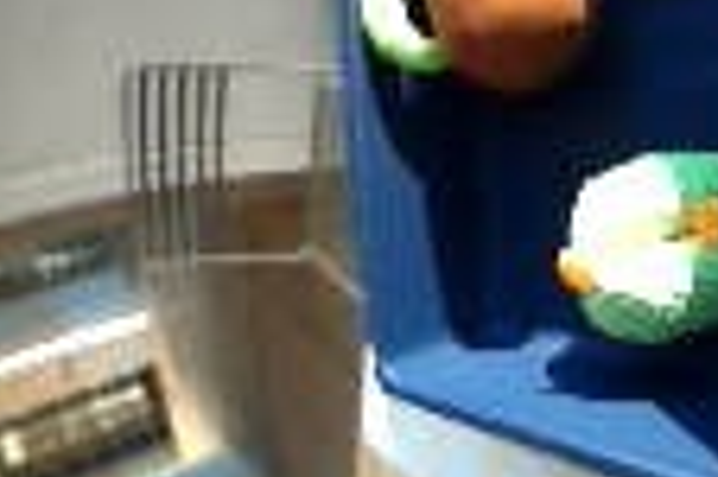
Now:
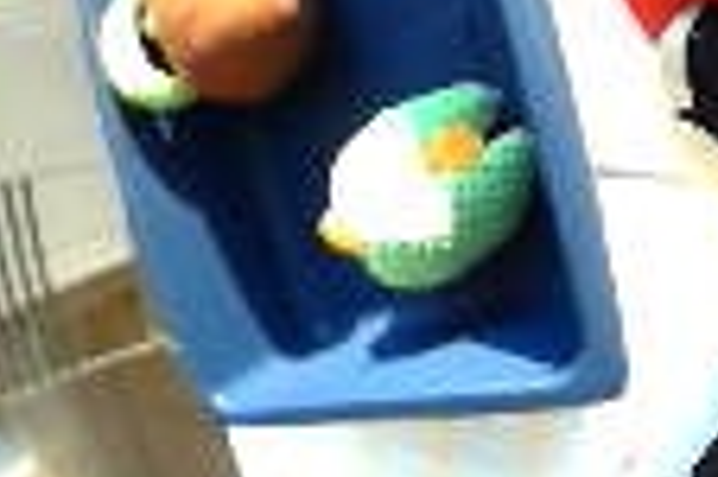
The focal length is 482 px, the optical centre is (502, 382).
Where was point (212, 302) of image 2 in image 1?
[407, 270]
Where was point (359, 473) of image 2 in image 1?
[480, 464]
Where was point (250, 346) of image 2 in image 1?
[429, 323]
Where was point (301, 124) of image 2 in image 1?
[550, 129]
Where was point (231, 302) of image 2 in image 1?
[426, 276]
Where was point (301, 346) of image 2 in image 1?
[478, 339]
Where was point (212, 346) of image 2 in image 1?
[392, 311]
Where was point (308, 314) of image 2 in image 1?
[494, 310]
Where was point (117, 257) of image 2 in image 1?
[295, 167]
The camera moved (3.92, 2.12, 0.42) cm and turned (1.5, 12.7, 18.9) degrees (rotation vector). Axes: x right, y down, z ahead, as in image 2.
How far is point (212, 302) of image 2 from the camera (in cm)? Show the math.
Same point in image 1: (407, 270)
Lens distortion: too large to triangulate
Depth by eye ≈ 25.9 cm
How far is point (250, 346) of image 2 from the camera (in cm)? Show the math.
Same point in image 1: (429, 323)
Lens distortion: too large to triangulate
Depth by eye ≈ 28.1 cm
